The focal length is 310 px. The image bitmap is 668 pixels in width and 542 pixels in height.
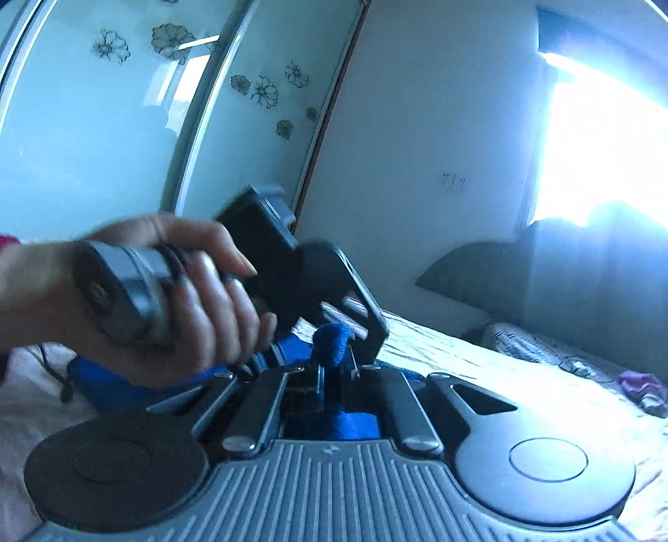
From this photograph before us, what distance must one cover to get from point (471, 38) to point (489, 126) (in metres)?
0.594

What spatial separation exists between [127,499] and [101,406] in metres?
0.213

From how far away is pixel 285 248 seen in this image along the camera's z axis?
21.7 centimetres

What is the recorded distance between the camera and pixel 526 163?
1.233m

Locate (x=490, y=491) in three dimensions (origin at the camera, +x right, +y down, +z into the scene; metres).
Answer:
(0.027, 0.037, 0.040)

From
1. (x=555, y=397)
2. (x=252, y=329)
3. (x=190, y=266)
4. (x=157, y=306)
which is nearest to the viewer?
(x=157, y=306)

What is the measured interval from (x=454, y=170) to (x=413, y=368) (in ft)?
4.003

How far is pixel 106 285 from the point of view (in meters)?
0.109

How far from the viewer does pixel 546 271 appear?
1201 mm

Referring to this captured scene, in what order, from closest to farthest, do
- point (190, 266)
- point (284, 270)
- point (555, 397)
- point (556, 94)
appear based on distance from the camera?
point (190, 266) → point (284, 270) → point (555, 397) → point (556, 94)

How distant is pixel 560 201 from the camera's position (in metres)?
1.211

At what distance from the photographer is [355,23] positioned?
1.393 meters

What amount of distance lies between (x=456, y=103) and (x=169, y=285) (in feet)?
5.430

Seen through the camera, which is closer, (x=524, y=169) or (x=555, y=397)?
(x=555, y=397)

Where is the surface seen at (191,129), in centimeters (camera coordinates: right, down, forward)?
(-49.1, -51.7, 90.9)

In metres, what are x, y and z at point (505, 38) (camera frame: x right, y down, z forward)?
(0.970, -1.366, 1.165)

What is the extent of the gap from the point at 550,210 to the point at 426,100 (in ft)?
2.762

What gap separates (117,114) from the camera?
2.115ft

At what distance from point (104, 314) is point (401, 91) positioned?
1724 millimetres

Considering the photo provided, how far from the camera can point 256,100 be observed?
108.2 centimetres

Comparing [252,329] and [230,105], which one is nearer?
[252,329]

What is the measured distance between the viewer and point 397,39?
1.397m

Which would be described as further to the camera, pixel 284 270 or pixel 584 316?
pixel 584 316
